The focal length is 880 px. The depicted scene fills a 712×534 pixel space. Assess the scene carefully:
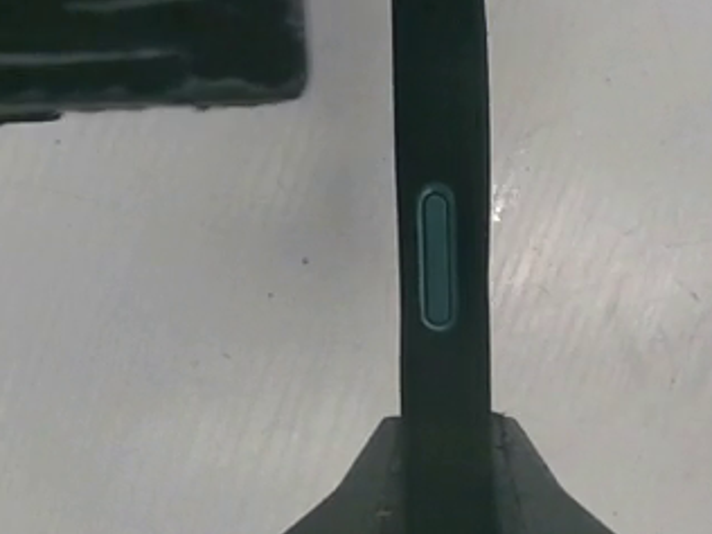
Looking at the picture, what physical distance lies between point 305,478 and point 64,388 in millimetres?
74

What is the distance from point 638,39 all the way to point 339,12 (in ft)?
0.275

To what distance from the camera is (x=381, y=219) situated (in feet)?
0.830

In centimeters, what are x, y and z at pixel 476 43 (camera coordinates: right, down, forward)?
(1.5, -2.8, 11.3)

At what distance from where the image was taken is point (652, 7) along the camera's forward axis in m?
0.244

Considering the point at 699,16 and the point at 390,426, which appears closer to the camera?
the point at 390,426

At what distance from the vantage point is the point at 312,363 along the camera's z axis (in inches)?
10.19

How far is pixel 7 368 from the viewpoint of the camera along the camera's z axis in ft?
0.853

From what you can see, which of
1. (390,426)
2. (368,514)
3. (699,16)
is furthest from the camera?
(699,16)

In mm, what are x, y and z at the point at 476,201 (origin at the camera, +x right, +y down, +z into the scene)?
(15, -8, 112)

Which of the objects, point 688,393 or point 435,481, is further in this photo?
point 688,393

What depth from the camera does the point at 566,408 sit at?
260 mm

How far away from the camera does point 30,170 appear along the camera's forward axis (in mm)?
252

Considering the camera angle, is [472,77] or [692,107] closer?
[472,77]

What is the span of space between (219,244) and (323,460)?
7.0 centimetres

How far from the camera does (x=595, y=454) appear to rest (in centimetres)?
26.2

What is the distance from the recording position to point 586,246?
0.831ft

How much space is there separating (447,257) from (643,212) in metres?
0.159

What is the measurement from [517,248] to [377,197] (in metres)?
0.043

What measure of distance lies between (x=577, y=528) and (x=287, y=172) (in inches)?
6.86

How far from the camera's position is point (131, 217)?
0.254m

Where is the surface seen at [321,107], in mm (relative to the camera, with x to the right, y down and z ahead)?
(-9, -44, 249)

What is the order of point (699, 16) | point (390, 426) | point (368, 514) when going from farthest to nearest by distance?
1. point (699, 16)
2. point (390, 426)
3. point (368, 514)
